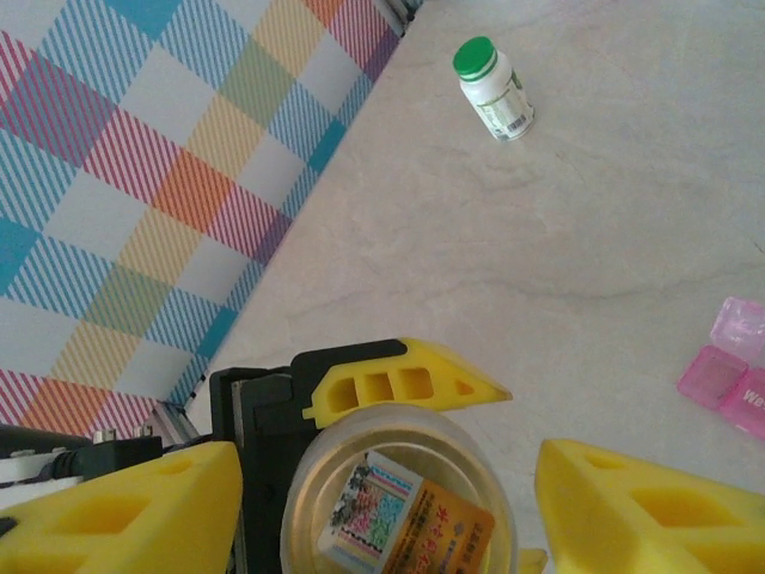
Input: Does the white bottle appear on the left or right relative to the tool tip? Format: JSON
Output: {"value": "right"}
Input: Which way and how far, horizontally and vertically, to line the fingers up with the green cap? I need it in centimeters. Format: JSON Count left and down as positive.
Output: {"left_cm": -8.6, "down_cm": -7.1}
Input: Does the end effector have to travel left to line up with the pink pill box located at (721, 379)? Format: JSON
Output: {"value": false}
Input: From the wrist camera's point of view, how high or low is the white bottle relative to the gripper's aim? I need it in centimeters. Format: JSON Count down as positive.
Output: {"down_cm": -5.2}
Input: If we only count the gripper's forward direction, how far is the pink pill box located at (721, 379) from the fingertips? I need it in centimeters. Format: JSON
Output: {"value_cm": 18.2}
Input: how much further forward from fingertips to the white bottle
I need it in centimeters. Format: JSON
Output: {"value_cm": 41.1}
